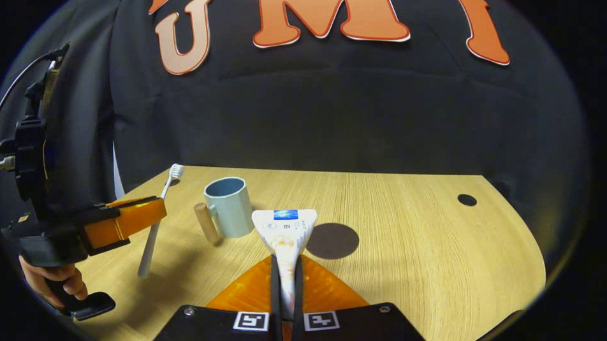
In the comparison between the desktop at pixel (416, 240) and the spot at pixel (451, 177), the closer to the camera is the desktop at pixel (416, 240).
Relative to the camera, the coaster at pixel (333, 240) is deeper than the toothpaste at pixel (285, 231) by 153 mm.
The camera sees the spot at pixel (308, 150) at a depth of 522 mm.
Between the cup at pixel (227, 204) and the spot at pixel (403, 92), the greater distance from the camera belongs to the spot at pixel (403, 92).
By my estimate, the spot at pixel (156, 178) is 561 mm from the camera.
Weighing the spot at pixel (165, 89) against the spot at pixel (242, 60) for camera distance, the nearer is the spot at pixel (242, 60).
distance from the cup at pixel (227, 204) to the coaster at pixel (333, 240) is roughly 167 mm
The vector from the desktop at pixel (416, 240) to the toothpaste at pixel (285, 231) has a length of 244 mm.
